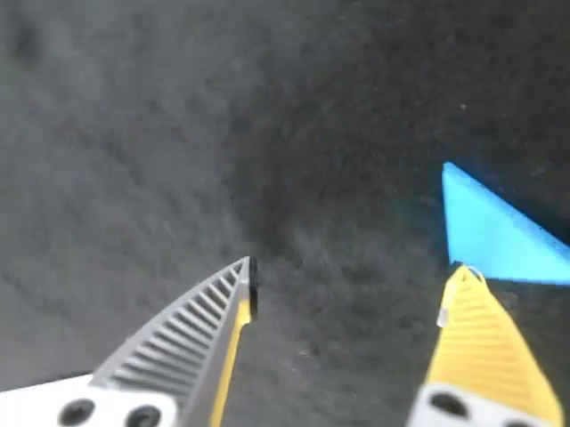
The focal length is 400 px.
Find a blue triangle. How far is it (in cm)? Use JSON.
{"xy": [489, 237], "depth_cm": 11.0}
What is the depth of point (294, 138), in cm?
11.1
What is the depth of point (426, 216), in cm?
11.3
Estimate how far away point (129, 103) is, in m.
0.114
